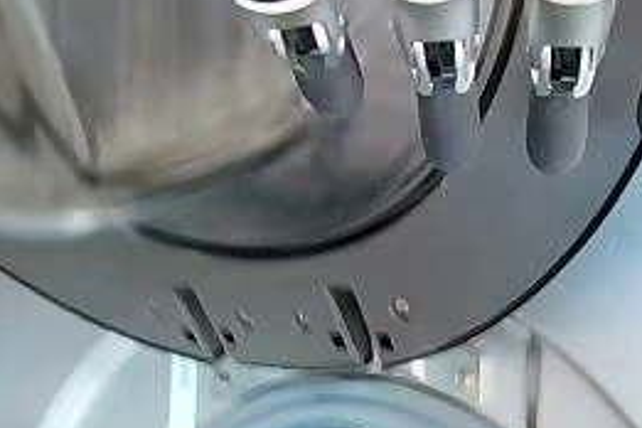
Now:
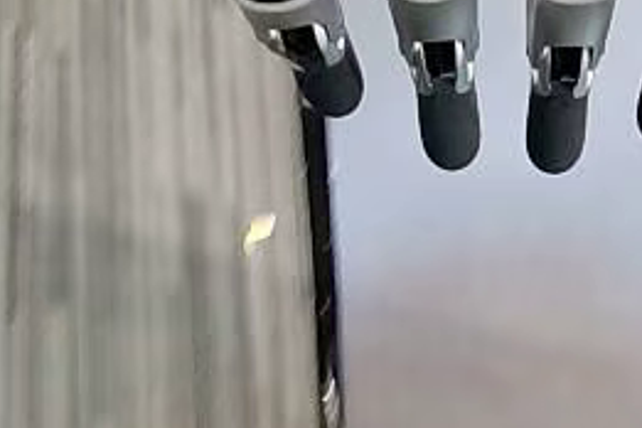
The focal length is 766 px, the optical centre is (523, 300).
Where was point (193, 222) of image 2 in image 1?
out of view
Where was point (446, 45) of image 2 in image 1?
on the gripper
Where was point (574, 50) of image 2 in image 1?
on the gripper
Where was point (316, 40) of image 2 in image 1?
on the gripper
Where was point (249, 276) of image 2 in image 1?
out of view
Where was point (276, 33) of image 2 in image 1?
on the gripper
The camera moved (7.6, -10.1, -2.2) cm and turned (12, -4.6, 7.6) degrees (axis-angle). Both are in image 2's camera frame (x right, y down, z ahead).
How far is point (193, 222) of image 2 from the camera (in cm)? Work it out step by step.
In image 1: out of view, so can't triangulate
Estimated depth ≈ 87.7 cm
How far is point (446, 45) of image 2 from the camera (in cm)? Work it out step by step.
In image 1: it moves with the camera, so can't triangulate
Estimated depth ≈ 14.9 cm
